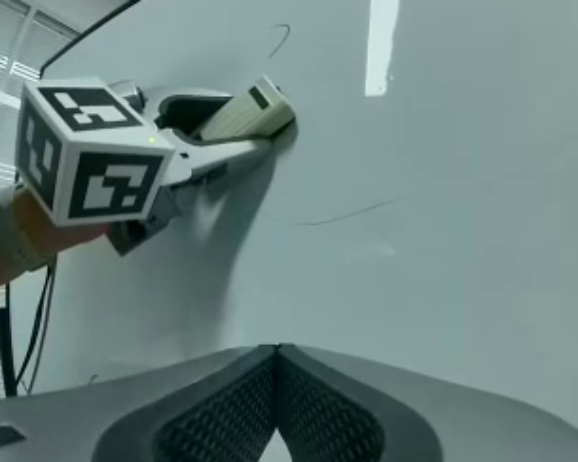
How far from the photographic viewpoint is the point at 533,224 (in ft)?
0.621

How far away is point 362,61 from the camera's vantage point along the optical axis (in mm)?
250

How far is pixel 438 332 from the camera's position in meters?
0.209

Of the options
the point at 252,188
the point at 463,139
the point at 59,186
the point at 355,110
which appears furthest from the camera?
the point at 252,188

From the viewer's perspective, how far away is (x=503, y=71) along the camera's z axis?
202mm

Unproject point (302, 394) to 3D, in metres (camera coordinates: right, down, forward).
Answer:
(0.004, 0.055, 0.090)

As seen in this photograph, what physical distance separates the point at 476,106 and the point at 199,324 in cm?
33.6

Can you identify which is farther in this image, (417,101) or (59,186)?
(417,101)

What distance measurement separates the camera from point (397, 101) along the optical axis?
236mm

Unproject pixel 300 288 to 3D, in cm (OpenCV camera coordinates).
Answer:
(1.0, 5.1, 25.1)

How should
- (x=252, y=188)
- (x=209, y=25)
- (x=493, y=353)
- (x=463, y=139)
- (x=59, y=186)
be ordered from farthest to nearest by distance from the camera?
(x=209, y=25), (x=252, y=188), (x=463, y=139), (x=493, y=353), (x=59, y=186)

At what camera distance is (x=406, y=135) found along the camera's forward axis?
231mm

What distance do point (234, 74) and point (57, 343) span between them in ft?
1.560

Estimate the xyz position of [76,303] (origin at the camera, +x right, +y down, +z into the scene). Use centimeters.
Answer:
(-30.4, 11.2, 35.4)

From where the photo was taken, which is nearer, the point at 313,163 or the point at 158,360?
the point at 313,163

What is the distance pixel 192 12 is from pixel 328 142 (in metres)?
0.317

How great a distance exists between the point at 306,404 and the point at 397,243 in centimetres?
16.8

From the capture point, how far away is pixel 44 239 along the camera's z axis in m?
0.187

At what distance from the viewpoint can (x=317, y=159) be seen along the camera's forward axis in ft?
0.841

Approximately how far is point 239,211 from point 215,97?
0.386 ft

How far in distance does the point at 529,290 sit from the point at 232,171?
27.1 centimetres

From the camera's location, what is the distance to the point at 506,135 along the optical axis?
0.658 feet

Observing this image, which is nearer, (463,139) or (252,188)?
(463,139)
